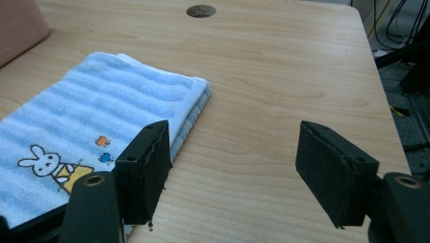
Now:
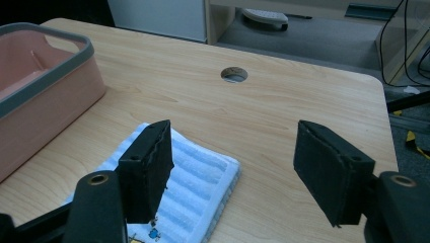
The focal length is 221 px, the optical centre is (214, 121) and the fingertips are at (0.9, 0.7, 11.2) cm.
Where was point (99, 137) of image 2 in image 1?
[42, 75]
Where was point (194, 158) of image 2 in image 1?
[153, 82]
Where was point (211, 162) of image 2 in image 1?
[175, 82]
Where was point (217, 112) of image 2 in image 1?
[183, 44]
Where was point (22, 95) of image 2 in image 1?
out of view
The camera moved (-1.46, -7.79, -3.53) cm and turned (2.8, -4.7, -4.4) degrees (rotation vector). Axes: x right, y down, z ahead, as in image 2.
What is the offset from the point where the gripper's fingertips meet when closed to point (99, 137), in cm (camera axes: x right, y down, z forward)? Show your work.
Same point in image 1: (42, 75)
Lens distortion: small
With the camera's turn undone = (42, 75) rotated by (-2.8, 4.7, 4.4) degrees = (74, 77)
Shift in y = 77 - 137 = -60 px
Pixels from centre = 77 - 121 = -44 px
Depth = (focal length * move down - pixels from centre * move ahead) / shift = (221 * (-7.79) - (-44) * (-3.53)) / (-60) = (-1721.59 - 155.32) / (-60) = -1876.91 / (-60) = 31.3 cm
Right of the camera = (x - centre x) * depth / focal length = (99 - 214) * 31.3 / 221 = -16.3 cm
Down from the camera = (y - centre y) * depth / focal length = (137 - 121) * 31.3 / 221 = 2.3 cm
Offset = (right, down, depth) - fingertips = (-16.3, 2.3, 31.3) - (0.9, 0.7, 11.2) = (-17.2, 1.6, 20.1) cm
Would the fingertips close on that exact spot? no
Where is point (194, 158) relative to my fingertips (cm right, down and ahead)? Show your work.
Same point in image 1: (153, 82)
Lens distortion: small
With the camera's turn undone = (153, 82) rotated by (-2.8, 4.7, 4.4) degrees = (175, 90)
Shift in y = 90 - 158 = -68 px
Pixels from centre = 90 - 121 = -31 px
Depth = (focal length * move down - pixels from centre * move ahead) / shift = (221 * (-7.79) - (-31) * (-3.53)) / (-68) = (-1721.59 - 109.43) / (-68) = -1831.02 / (-68) = 26.9 cm
Right of the camera = (x - centre x) * depth / focal length = (194 - 214) * 26.9 / 221 = -2.4 cm
Down from the camera = (y - centre y) * depth / focal length = (158 - 121) * 26.9 / 221 = 4.5 cm
Offset = (right, down, depth) - fingertips = (-2.4, 4.5, 26.9) - (0.9, 0.7, 11.2) = (-3.3, 3.8, 15.7) cm
Would the fingertips close on that exact spot? no
